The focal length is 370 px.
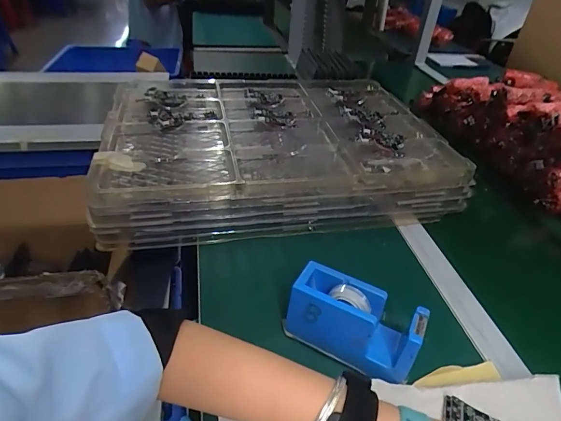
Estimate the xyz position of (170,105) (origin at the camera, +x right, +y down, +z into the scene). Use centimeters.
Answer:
(-20.3, -19.4, 69.0)

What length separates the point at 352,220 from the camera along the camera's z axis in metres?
0.556

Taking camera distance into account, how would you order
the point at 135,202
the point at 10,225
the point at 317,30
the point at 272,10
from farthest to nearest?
1. the point at 272,10
2. the point at 317,30
3. the point at 10,225
4. the point at 135,202

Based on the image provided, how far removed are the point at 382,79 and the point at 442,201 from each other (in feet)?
3.559

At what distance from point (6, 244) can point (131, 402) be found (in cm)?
70.3

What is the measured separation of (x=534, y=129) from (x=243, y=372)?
2.342 ft

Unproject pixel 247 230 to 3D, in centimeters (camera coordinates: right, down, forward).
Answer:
(-4.6, 2.8, 52.5)

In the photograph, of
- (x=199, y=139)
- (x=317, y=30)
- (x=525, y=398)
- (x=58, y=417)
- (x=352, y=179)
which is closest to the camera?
(x=58, y=417)

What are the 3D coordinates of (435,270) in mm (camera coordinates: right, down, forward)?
(206, 80, 499)

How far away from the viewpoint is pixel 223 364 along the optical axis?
0.865ft

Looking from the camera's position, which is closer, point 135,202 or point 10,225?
point 135,202

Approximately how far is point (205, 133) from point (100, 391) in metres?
0.474

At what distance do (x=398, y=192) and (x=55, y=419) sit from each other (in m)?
0.474

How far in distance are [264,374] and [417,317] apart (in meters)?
0.172

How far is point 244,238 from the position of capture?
20.86 inches

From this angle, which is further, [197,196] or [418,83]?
[418,83]

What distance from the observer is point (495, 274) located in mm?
560

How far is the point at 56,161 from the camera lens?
77.0 cm

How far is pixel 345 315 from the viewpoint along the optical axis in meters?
0.355

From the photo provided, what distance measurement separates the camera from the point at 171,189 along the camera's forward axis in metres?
0.475

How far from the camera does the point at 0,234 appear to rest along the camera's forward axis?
0.754 meters

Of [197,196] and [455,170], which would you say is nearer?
[197,196]

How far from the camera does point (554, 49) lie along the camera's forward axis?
1436mm
